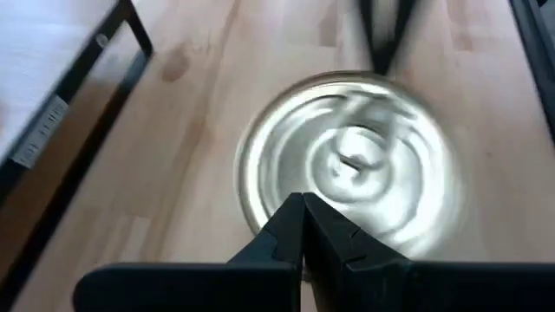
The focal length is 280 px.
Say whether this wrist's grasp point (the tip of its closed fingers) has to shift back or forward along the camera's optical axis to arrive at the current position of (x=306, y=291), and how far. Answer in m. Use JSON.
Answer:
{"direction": "forward", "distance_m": 0.020}

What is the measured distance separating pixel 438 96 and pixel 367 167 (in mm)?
97

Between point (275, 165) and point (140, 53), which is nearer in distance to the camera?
point (275, 165)

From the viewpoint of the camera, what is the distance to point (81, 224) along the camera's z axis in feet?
0.470

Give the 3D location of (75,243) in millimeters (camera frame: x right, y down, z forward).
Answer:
(-102, 42, 139)

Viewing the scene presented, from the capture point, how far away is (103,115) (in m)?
0.171

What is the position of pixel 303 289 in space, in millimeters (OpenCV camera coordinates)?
(11, 61, 130)

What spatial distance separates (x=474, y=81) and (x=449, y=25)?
2.01 inches

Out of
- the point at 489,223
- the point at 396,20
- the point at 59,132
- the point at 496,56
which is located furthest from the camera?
the point at 496,56

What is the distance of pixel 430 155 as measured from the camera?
0.369 ft

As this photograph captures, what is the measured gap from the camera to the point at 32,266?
0.135 metres

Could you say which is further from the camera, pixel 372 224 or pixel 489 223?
pixel 489 223

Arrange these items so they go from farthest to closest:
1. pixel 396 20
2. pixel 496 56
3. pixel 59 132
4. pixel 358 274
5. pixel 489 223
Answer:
pixel 496 56 > pixel 59 132 > pixel 489 223 > pixel 396 20 > pixel 358 274

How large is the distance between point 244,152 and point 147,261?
0.074 meters

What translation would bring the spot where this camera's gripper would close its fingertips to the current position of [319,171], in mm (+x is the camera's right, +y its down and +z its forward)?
(6, -14, 6)

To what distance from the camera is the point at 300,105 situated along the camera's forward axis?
121 millimetres

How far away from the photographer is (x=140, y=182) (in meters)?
0.152

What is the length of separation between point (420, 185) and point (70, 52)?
17.0cm

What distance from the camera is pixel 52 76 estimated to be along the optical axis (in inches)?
5.02

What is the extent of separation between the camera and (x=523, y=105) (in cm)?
17.1

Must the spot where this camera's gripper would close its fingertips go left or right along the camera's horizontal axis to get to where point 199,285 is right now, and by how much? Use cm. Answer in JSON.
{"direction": "left", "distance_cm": 2.0}

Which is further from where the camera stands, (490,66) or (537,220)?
(490,66)

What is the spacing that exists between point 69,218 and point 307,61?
0.165 metres

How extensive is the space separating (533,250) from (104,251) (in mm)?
211

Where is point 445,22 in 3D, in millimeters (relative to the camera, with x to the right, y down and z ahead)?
(121, -99, 202)

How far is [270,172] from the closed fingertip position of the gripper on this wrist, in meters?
0.020

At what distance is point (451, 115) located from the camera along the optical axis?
0.169 metres
